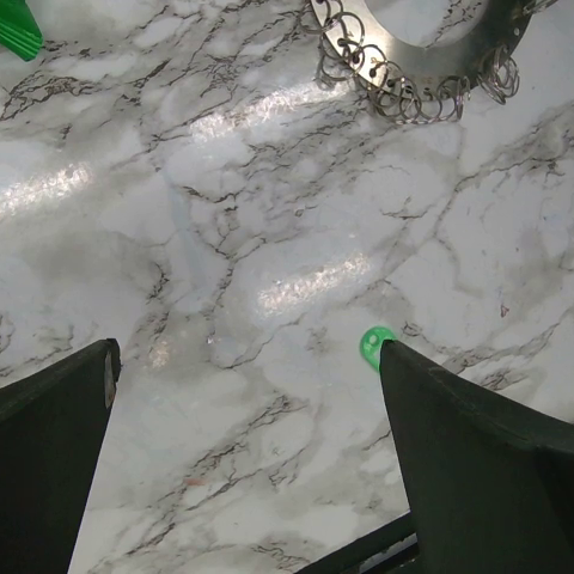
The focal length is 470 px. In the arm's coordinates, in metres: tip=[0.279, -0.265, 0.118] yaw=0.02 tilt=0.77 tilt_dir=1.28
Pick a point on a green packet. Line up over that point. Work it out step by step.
Green packet: pixel (7, 20)
Going straight down, the gripper lands at: (200, 299)
Gap right in the picture ≈ -0.079 m
Gap up in the picture ≈ 0.122 m
Picture right, in the arm's axes = (cos(yaw), sin(yaw)) = (cos(0.02), sin(0.02)) = (1.000, 0.020)
Picture up, in the arm's axes = (-sin(yaw), cos(yaw)) = (-0.020, 1.000)
Move = gap right × picture right + gap up × picture up = -0.079 × (1.000, 0.020) + 0.122 × (-0.020, 1.000) = (-0.081, 0.120) m
New position = tip + move = (0.279, -0.265) + (-0.081, 0.120) = (0.198, -0.145) m
Length of the move = √((-0.081)² + 0.120²) = 0.145 m
Lined up before moving (within 0.02 m)? 0.145 ≥ 0.02, so no
